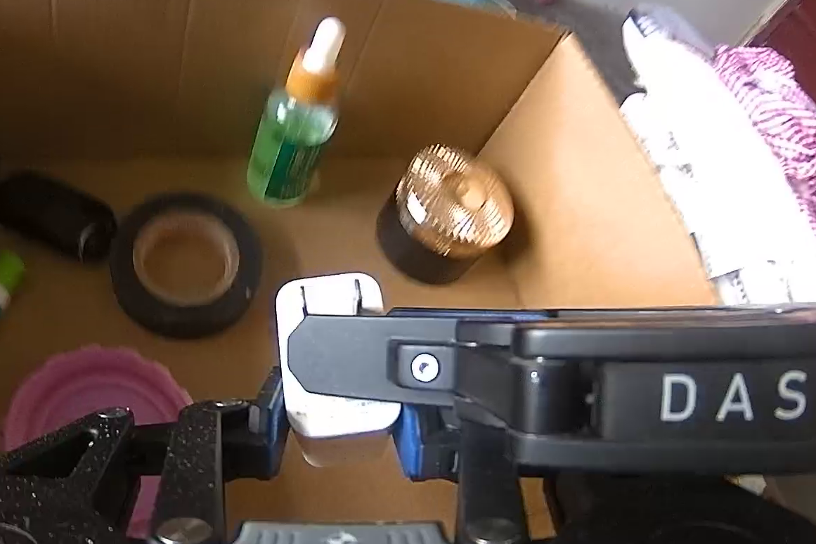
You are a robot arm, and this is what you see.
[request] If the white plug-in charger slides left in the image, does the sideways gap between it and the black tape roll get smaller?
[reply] yes
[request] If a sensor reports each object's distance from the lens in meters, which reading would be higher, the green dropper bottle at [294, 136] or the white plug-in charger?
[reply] the green dropper bottle
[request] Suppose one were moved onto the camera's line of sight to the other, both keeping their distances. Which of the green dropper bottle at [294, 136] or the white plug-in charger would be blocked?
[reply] the green dropper bottle
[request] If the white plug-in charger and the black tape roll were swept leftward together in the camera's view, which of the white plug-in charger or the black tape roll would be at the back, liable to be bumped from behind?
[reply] the white plug-in charger
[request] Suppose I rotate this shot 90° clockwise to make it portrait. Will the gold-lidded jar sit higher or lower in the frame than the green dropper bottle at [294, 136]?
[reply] lower
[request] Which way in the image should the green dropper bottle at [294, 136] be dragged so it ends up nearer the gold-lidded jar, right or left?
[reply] right
